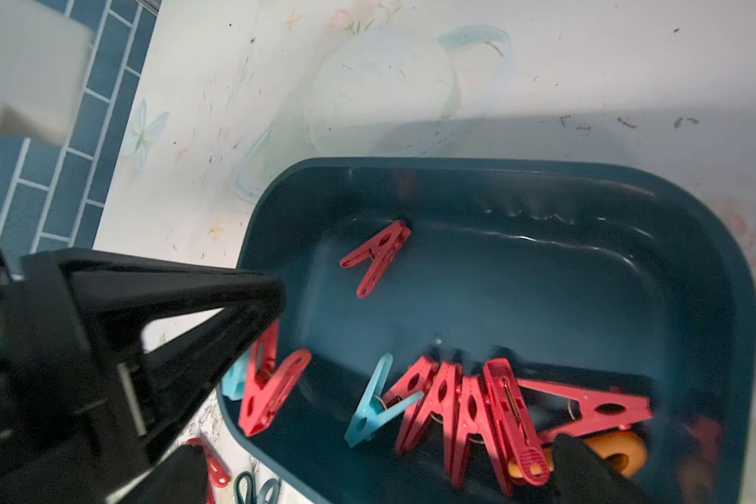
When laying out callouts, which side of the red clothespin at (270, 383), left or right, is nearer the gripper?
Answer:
Right.
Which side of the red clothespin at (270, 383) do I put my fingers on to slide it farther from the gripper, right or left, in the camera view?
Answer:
Right.
